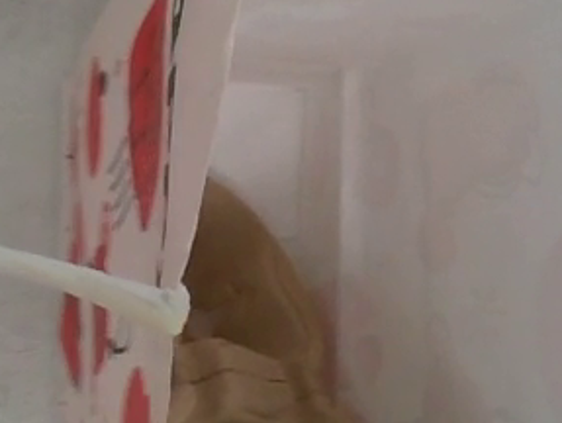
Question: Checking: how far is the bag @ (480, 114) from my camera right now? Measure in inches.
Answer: Looks like 9.0 in.

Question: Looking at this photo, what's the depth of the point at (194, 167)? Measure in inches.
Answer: 3.4 in, roughly.

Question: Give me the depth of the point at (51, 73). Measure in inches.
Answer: Looks like 13.2 in.

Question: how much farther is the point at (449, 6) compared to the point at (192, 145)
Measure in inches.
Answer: Around 4.8 in, I think.

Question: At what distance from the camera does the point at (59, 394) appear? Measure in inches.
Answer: Approximately 13.1 in.

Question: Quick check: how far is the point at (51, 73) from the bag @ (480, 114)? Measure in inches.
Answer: approx 7.6 in

